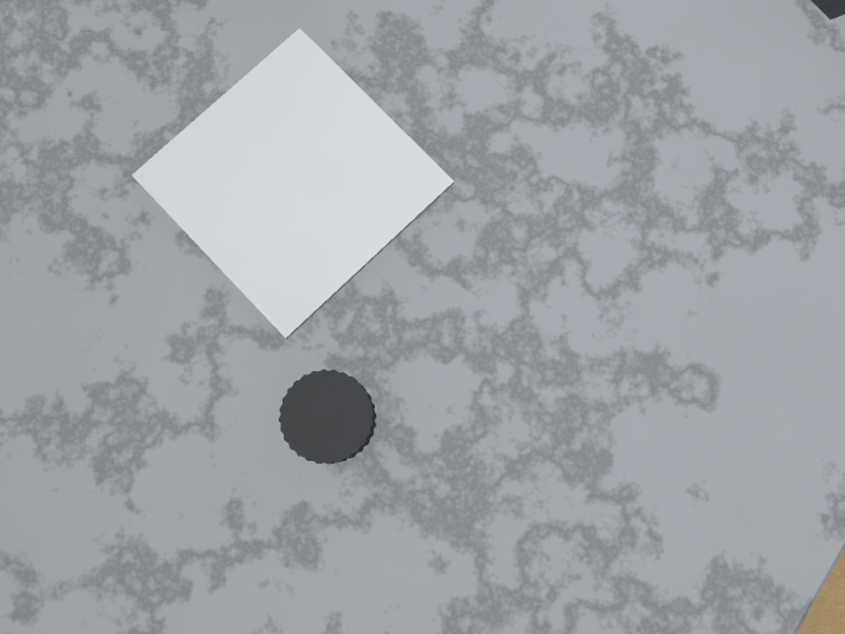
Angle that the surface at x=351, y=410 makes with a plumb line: 90 degrees
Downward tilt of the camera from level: 81 degrees
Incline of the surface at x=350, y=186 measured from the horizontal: 0 degrees
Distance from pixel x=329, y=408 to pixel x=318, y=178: 8 cm
